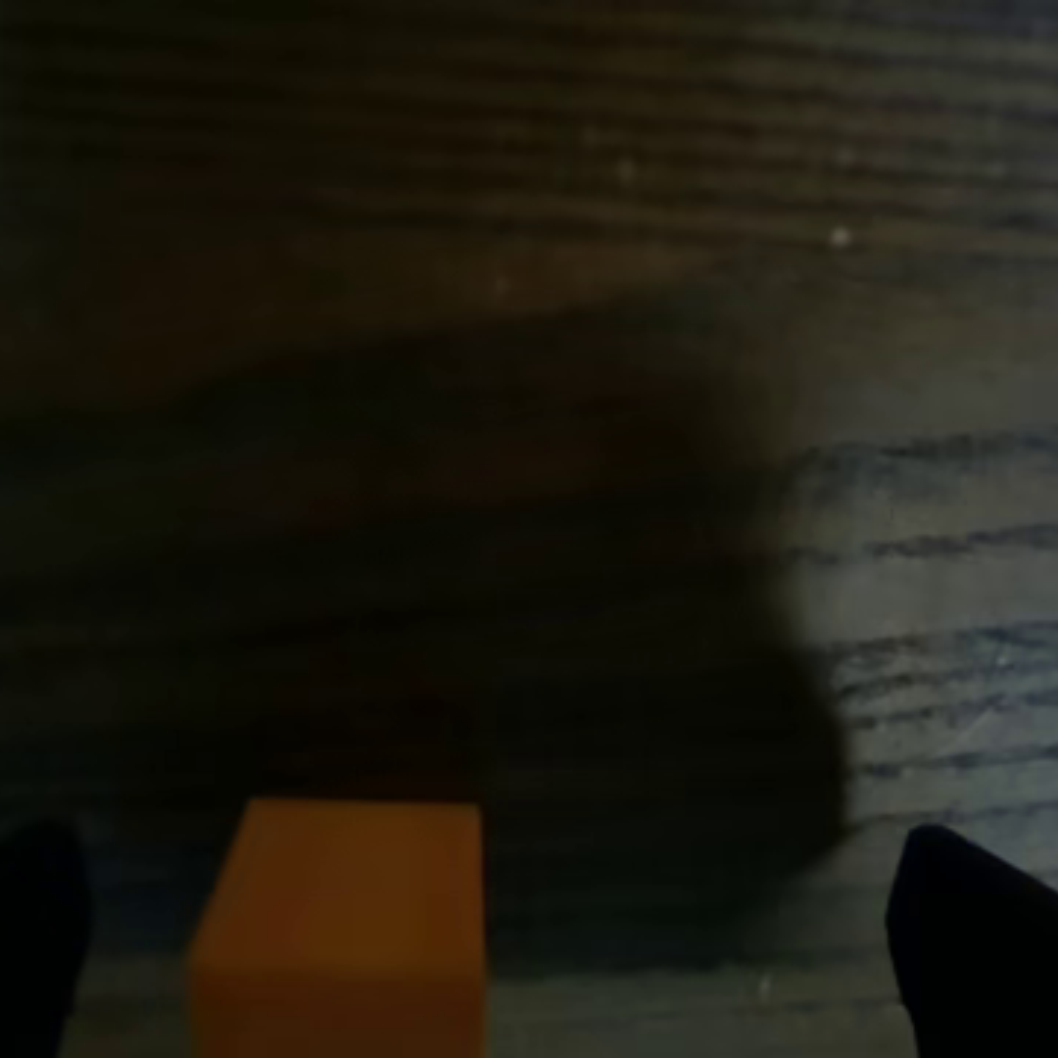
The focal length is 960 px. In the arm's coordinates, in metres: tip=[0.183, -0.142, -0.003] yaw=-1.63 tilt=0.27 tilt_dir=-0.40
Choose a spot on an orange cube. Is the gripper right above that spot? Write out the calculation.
Orange cube: at (342, 927)
Where the gripper would land: (478, 883)
Offset right in the picture ~ -0.011 m
Offset up in the picture ~ 0.004 m
Picture right, in the arm's axes = (cos(yaw), sin(yaw)) = (cos(-1.63), sin(-1.63)) = (-0.059, -0.998)
Picture up, in the arm's axes = (-sin(yaw), cos(yaw)) = (0.998, -0.059)
Move = offset right * picture right + offset up * picture up = -0.011 * (-0.059, -0.998) + 0.004 * (0.998, -0.059) = (0.005, 0.011) m
Goal = tip + move = (0.183, -0.142) + (0.005, 0.011) = (0.188, -0.131) m
Length of the move = sqrt(0.005**2 + 0.011**2) = 0.012 m
Lined up (within 0.02 m)? 0.012 < 0.02, so yes
